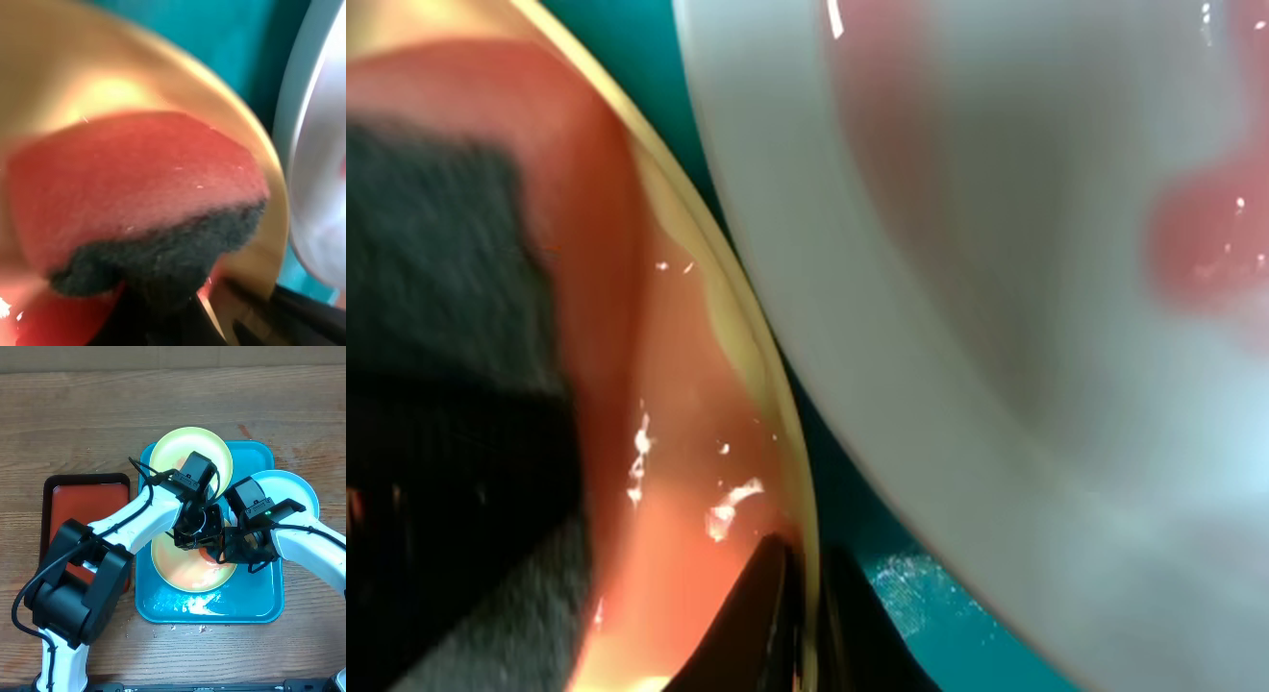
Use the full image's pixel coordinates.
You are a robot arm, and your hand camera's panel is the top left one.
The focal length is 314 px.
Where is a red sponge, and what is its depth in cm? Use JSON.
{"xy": [136, 187], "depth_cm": 7.7}
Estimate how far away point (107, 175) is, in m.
0.077
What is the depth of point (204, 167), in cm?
8.0
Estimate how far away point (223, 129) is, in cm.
8.9
